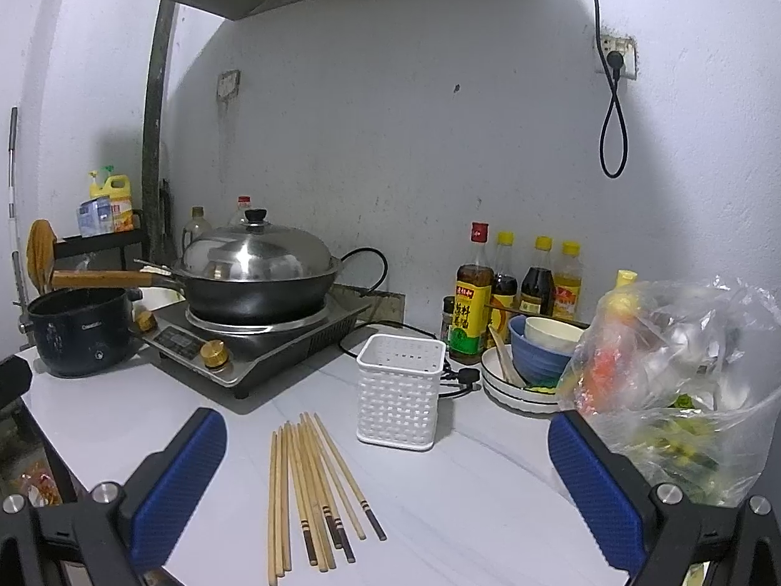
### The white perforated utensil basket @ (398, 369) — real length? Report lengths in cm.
14.9 cm

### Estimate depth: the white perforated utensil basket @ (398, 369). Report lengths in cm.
43.2 cm

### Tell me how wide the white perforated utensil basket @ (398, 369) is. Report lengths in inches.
3.7 in

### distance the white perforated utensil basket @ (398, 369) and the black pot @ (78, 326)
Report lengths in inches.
21.8 in

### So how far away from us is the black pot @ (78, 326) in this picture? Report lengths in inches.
20.1 in

